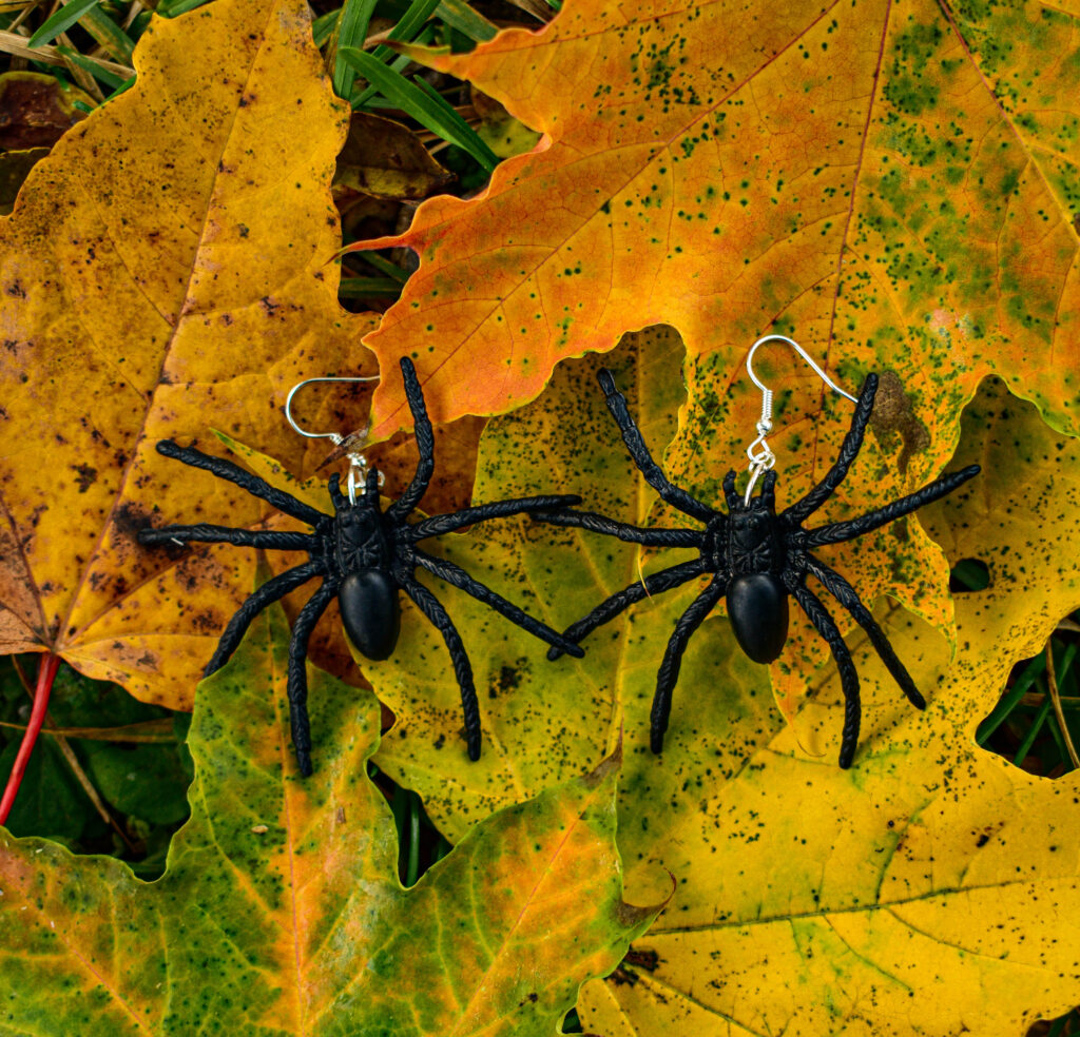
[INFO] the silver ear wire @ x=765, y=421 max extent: 0.9 inches
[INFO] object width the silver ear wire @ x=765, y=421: 0.5 inches
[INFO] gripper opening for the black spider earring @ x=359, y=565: 2.5 inches
